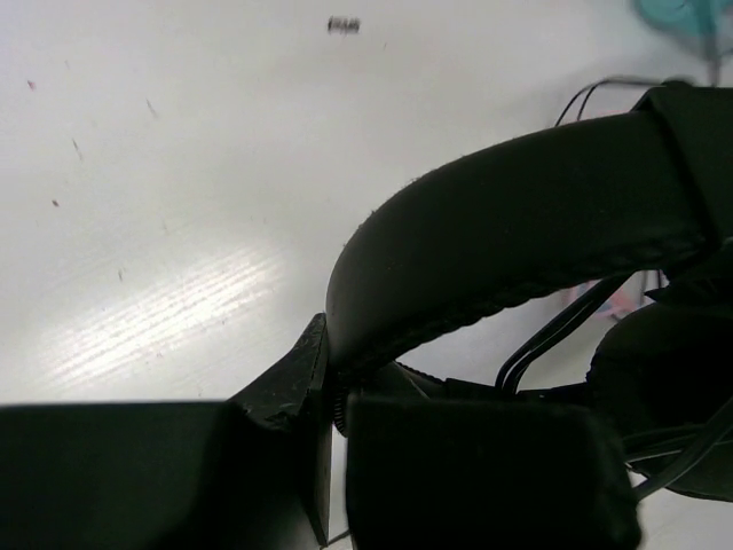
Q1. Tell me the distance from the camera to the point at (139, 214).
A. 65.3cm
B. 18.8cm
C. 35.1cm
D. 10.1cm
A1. C. 35.1cm

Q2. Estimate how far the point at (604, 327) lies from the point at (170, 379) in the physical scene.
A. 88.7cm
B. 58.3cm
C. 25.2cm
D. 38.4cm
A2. D. 38.4cm

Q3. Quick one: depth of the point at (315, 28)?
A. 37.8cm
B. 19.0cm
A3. A. 37.8cm

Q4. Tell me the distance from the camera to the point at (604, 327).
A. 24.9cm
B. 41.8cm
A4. B. 41.8cm

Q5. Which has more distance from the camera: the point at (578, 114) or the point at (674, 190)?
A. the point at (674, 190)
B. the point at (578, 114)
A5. B. the point at (578, 114)

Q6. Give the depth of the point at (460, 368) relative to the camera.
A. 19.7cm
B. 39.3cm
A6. B. 39.3cm

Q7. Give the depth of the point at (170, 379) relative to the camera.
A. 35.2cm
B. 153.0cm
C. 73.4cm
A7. A. 35.2cm

